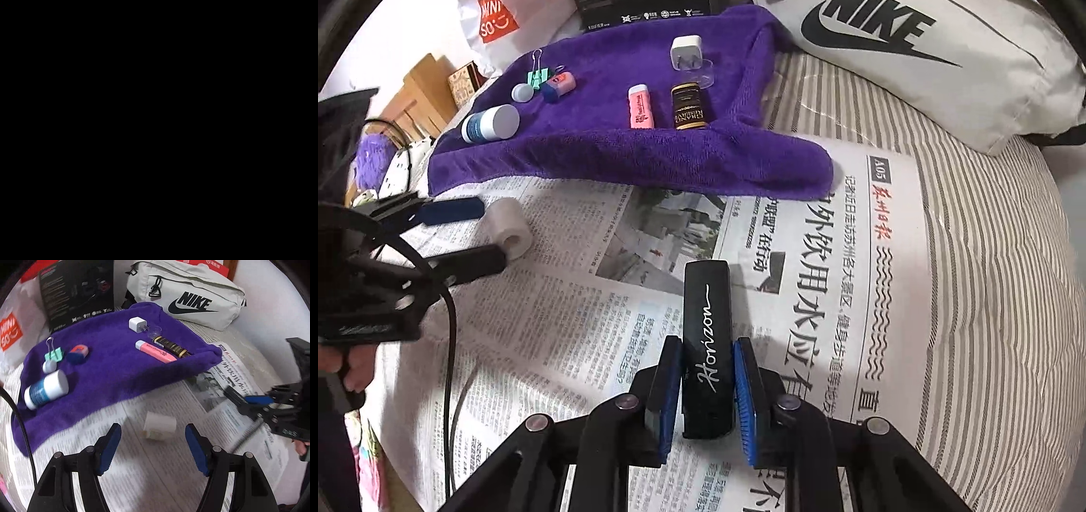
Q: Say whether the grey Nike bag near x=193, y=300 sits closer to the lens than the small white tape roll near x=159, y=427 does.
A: no
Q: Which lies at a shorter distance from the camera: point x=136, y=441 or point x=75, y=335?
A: point x=136, y=441
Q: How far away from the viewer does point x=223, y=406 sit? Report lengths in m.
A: 0.162 metres
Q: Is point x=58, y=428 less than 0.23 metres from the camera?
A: yes
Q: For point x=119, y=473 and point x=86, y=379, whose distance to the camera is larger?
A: point x=86, y=379
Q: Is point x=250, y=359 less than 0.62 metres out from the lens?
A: yes
